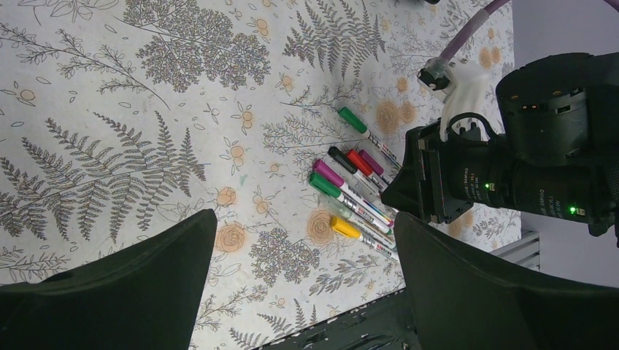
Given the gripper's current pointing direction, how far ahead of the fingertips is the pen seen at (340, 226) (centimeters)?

In the gripper's forward direction, the gap from the tips to the pen seen at (340, 226) measures 10.8 cm.

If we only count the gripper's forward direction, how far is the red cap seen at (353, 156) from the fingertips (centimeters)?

The red cap seen at (353, 156) lies ahead of the gripper tips, along the gripper axis, by 17.4 cm.

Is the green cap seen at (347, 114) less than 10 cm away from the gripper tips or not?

No

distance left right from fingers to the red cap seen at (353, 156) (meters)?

Relative to the jaws, the side-to-side position of the red cap seen at (353, 156) is 0.052 m to the right.

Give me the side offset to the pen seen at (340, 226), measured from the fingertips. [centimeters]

The left-right offset of the pen seen at (340, 226) with respect to the end effector is 3.6 cm to the right.

